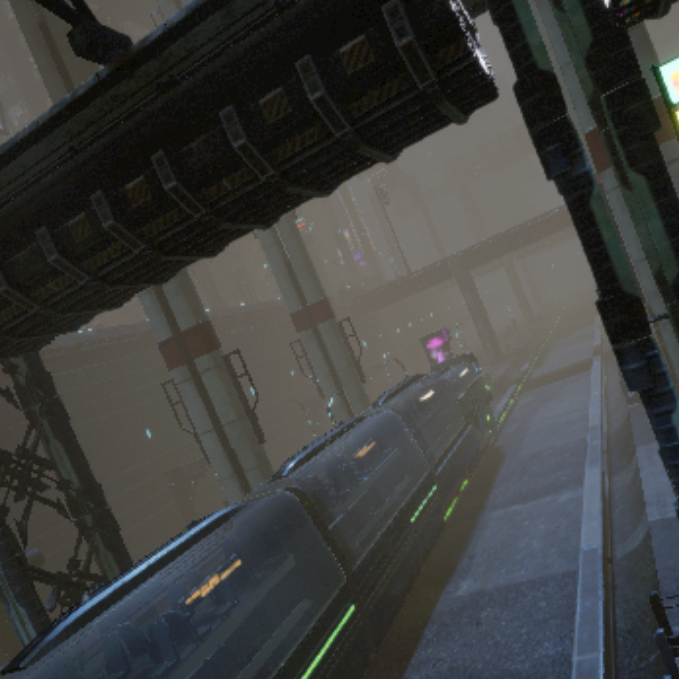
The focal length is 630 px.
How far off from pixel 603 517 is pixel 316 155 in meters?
14.9

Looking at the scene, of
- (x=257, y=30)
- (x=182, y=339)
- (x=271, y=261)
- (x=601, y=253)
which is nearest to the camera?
(x=601, y=253)

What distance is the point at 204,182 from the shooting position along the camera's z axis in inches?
392

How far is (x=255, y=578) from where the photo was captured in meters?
13.2

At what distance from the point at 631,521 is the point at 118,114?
17.3 meters

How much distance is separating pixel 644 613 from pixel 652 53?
44.3 feet

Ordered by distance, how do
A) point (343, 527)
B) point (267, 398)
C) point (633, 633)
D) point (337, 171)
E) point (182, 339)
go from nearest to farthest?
1. point (337, 171)
2. point (633, 633)
3. point (343, 527)
4. point (182, 339)
5. point (267, 398)

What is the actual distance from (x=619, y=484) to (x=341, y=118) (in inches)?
730

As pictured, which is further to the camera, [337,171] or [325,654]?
[325,654]

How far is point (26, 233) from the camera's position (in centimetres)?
1124

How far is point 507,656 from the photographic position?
14667mm

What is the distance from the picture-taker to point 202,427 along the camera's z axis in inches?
898

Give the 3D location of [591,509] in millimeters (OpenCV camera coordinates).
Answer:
(8124, 5499, 19341)

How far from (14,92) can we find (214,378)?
168 ft

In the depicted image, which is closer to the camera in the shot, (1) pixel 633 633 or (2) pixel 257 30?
(2) pixel 257 30

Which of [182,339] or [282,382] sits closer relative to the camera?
[182,339]

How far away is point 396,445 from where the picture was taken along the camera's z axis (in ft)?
75.6

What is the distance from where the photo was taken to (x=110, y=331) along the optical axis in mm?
38129

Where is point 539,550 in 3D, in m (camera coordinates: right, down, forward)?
(6.56, 6.96, 19.72)

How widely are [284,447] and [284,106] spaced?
133ft

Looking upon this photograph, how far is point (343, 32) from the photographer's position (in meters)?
8.70

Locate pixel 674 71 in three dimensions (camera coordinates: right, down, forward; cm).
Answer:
(402, -318, 755)

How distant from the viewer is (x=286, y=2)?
28.3 ft
